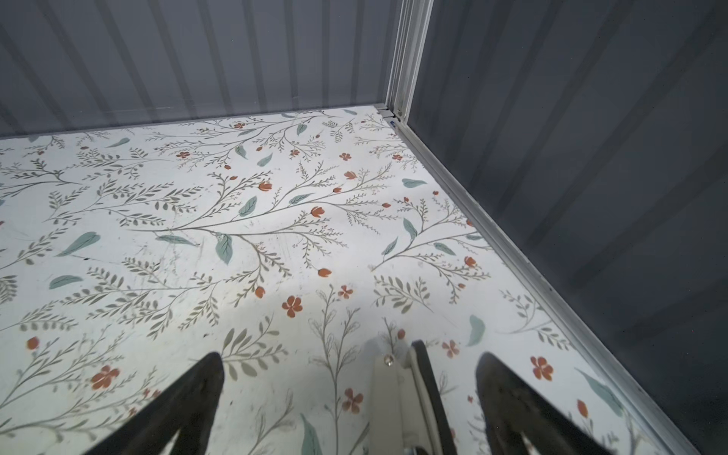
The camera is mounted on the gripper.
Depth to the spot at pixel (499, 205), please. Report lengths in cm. Roughly 34.5 cm
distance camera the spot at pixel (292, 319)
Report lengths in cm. Roughly 20.6 cm
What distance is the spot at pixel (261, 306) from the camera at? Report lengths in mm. Roughly 211 mm
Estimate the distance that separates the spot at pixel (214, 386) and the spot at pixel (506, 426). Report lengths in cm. Roughly 9.6 cm
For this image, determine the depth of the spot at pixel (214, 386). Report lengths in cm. Roughly 8.6 cm
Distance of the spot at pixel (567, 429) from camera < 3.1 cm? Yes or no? No
